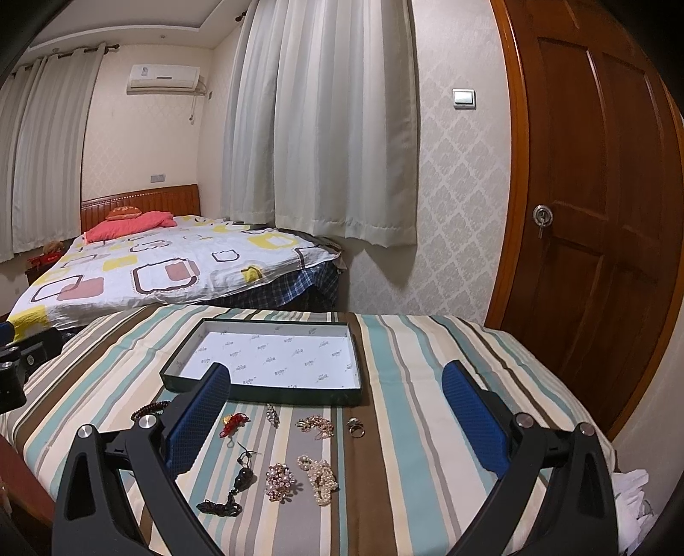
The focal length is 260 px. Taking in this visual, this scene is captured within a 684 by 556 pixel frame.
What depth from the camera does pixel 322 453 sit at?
0.951 feet

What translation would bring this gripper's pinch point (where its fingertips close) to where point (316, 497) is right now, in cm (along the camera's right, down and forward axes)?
(-2.0, 19.2, 9.7)

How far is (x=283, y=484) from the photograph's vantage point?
0.787 feet

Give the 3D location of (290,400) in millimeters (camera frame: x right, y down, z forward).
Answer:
(-65, 161, 367)

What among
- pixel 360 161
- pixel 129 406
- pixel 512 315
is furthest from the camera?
pixel 360 161

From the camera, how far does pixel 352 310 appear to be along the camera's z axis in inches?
52.24

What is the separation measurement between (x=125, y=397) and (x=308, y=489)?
34.1 cm

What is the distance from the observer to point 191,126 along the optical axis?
220.0cm

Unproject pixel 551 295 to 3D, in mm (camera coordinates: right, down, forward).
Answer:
(728, 7, 649)

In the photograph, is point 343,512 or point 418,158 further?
point 418,158

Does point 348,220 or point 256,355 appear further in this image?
point 348,220

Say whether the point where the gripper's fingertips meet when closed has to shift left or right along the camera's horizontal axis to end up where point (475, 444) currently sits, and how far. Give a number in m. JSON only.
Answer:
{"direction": "right", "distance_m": 0.051}

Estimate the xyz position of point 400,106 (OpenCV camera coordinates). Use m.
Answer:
(0.254, -0.706, 0.782)

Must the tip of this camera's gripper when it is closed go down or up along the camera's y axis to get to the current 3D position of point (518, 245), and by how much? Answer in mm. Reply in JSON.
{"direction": "up", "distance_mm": 196}

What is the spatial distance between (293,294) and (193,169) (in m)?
2.423

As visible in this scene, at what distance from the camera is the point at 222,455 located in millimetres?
268

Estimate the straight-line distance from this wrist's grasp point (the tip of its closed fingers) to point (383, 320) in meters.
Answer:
0.579

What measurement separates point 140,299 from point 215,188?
1.985m

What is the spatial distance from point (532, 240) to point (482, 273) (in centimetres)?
22.8

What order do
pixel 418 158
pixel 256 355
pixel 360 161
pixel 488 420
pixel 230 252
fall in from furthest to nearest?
pixel 230 252
pixel 360 161
pixel 418 158
pixel 256 355
pixel 488 420

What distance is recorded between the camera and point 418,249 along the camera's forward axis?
3.241ft

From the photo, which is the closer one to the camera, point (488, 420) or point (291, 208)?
point (488, 420)

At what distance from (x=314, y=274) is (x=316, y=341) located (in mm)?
591

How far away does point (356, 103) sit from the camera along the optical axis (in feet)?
2.988

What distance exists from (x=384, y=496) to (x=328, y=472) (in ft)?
0.236

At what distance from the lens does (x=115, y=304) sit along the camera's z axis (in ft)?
1.986

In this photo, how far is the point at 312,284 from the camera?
1066 mm
